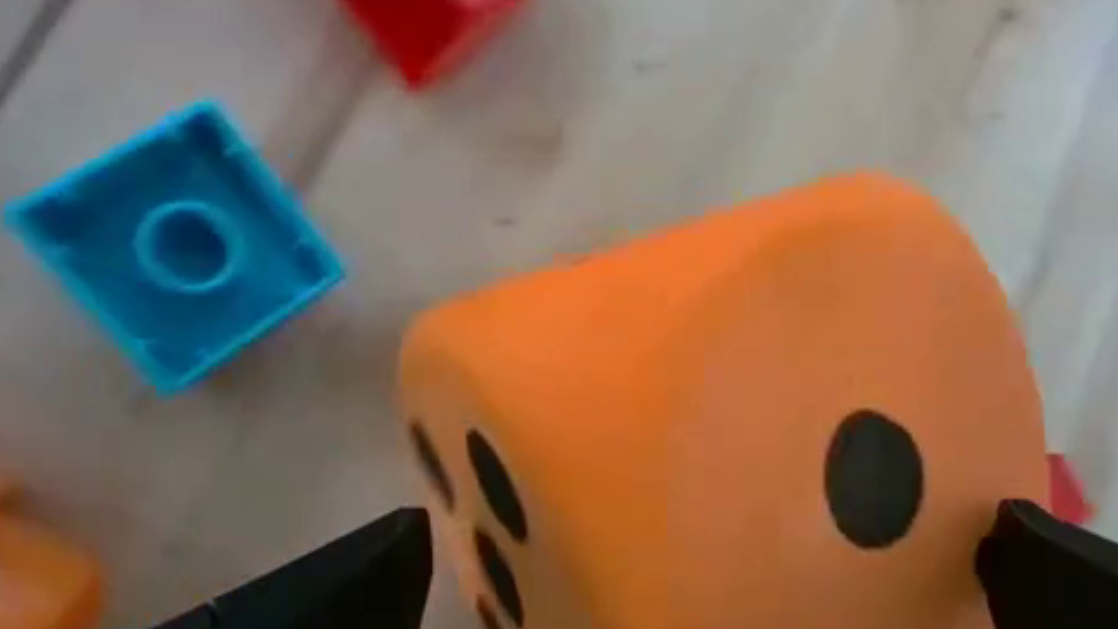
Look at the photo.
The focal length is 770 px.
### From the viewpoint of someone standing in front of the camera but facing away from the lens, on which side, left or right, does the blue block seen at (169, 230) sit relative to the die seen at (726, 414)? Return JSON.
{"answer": "left"}

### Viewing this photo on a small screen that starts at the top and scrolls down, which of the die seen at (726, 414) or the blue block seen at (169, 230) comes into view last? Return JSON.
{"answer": "the die"}

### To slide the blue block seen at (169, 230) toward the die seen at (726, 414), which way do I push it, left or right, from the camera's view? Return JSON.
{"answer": "right"}

